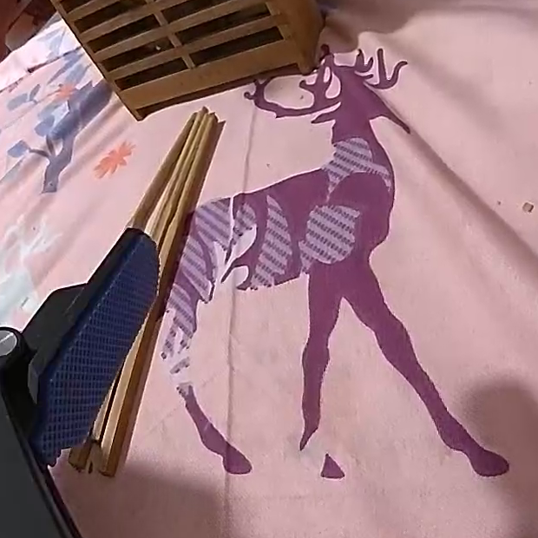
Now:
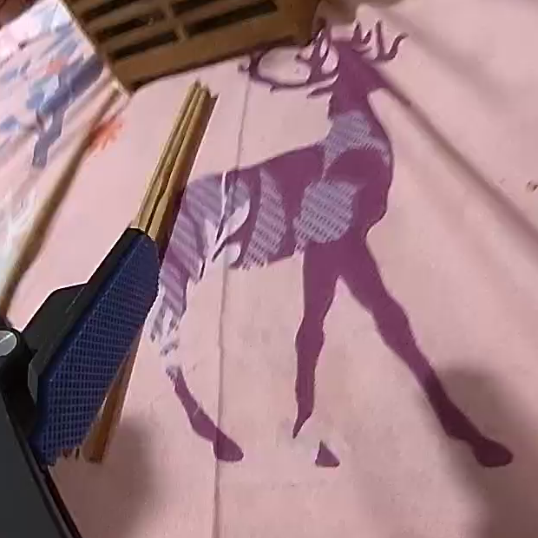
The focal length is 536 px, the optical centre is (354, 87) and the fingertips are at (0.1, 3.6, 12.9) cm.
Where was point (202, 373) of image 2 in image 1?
[212, 390]
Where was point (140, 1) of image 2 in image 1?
[147, 30]
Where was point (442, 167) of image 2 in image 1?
[441, 190]
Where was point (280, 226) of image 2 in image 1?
[286, 249]
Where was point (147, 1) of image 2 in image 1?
[154, 30]
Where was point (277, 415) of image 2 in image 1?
[284, 429]
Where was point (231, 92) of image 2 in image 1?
[237, 118]
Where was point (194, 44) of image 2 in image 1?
[201, 72]
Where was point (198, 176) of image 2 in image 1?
[206, 201]
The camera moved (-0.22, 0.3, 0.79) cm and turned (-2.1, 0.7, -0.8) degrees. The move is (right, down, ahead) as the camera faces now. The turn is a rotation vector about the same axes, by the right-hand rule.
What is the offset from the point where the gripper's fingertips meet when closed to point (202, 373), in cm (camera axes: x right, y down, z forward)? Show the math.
Same point in image 1: (212, 390)
Lens distortion: too large to triangulate
Depth ≈ 16.8 cm
Right of the camera ≈ -5.5 cm
Down from the camera ≈ 10.3 cm
From the fingertips = (right, down, depth) − fingertips = (-5.5, 10.3, 16.8) − (0.1, 3.6, 12.9) = (-5.6, 6.7, 3.9) cm
Would closing now pinch that exact spot? no
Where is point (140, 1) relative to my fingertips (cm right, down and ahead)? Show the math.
Same point in image 1: (147, 30)
Lens distortion: too large to triangulate
Depth ≈ 30.1 cm
Right of the camera ≈ -12.9 cm
Down from the camera ≈ -5.2 cm
From the fingertips = (right, down, depth) − fingertips = (-12.9, -5.2, 30.1) − (0.1, 3.6, 12.9) = (-13.0, -8.8, 17.2) cm
Would closing now pinch that exact spot? no
